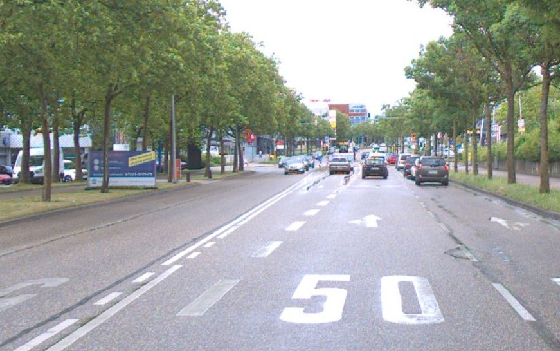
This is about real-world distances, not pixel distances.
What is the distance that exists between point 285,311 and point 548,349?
2.98 m

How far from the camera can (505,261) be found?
1527 cm

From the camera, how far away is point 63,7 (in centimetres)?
3277

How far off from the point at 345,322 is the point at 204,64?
43.3 metres

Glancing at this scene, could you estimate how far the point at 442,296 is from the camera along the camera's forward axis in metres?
11.3

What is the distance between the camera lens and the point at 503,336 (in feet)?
28.9

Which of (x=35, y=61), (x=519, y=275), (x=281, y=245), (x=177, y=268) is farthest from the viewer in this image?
(x=35, y=61)

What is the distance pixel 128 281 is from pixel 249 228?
9318 millimetres

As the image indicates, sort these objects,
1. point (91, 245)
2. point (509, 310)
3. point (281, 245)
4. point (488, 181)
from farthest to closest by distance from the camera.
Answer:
point (488, 181)
point (91, 245)
point (281, 245)
point (509, 310)

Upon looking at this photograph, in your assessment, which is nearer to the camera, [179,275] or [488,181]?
[179,275]

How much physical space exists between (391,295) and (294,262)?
370 cm

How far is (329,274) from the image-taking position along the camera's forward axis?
13454 mm

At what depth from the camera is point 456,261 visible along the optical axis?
15100mm

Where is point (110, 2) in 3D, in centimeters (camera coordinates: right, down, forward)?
(-501, -492, 3167)

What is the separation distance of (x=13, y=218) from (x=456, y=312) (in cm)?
2195

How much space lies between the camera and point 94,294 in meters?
12.0

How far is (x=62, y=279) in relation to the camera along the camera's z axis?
44.9 ft

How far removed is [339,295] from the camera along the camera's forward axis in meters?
11.6

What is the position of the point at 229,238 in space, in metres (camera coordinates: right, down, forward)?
(-0.94, 1.14, 20.01)

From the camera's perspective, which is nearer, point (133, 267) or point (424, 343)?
point (424, 343)

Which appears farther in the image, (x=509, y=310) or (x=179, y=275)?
(x=179, y=275)

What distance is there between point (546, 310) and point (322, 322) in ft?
7.79

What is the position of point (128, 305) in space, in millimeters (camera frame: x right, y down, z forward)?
(-1537, 1265, 10924)
